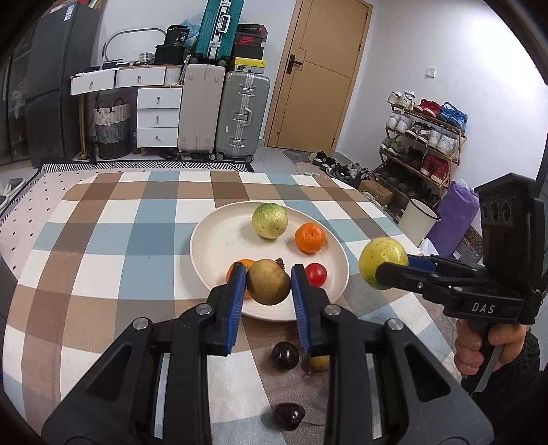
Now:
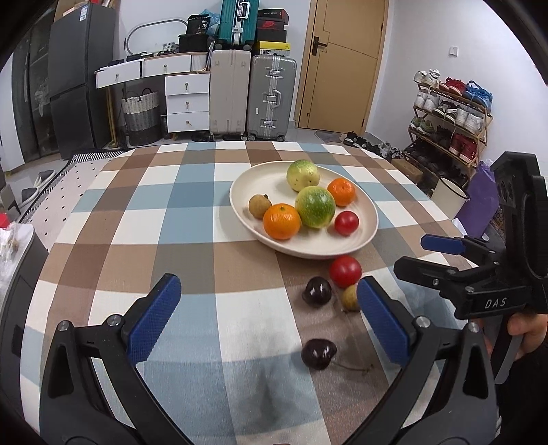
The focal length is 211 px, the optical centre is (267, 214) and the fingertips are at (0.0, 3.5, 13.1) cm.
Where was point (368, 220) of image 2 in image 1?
[337, 268]
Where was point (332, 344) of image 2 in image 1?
[300, 408]
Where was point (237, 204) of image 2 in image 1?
[198, 255]
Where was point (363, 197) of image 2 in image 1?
[333, 242]
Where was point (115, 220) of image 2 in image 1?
[74, 265]
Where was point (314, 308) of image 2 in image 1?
[282, 371]
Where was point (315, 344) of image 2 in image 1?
[284, 409]
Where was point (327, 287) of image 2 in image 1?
[294, 351]
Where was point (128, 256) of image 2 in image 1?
[89, 311]
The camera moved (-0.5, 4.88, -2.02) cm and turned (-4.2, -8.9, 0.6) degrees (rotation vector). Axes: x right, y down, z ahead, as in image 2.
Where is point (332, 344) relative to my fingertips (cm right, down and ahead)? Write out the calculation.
Match in image 1: (300, 408)
Lens distortion: too large to triangulate
Depth by eye ≈ 14.9 cm
Right of the camera ≈ 5.5 cm
Down from the camera ≈ 11.1 cm
Offset = (right, down, depth) - fingertips = (5.5, 11.1, 14.9) - (0.0, 3.5, 13.1) = (5.5, 7.6, 1.8) cm
Would closing now pinch that exact spot? no
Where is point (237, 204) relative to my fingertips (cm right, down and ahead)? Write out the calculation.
Match in image 1: (198, 255)
Lens distortion: too large to triangulate
Depth by eye ≈ 29.3 cm
Right of the camera ≈ -4.3 cm
Down from the camera ≈ -1.5 cm
Offset = (right, down, depth) - fingertips = (-4.3, -1.5, 29.3) - (0.0, 3.5, 13.1) = (-4.3, -5.0, 16.2) cm
Would closing now pinch that exact spot? no
